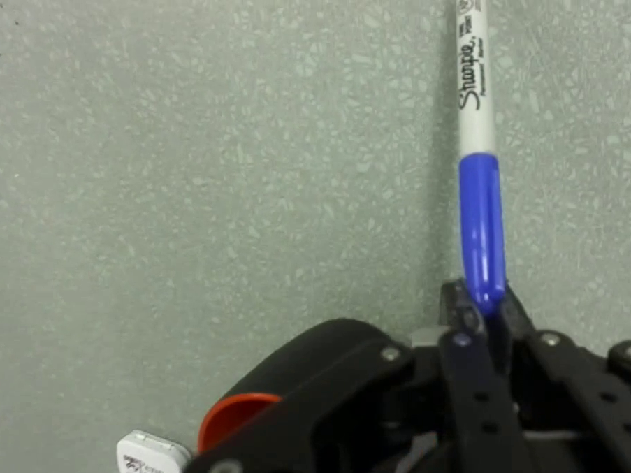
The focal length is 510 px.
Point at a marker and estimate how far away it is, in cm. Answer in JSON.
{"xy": [478, 163], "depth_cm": 17.1}
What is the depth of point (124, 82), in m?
0.287
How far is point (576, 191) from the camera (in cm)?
23.1
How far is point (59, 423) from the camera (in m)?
0.428
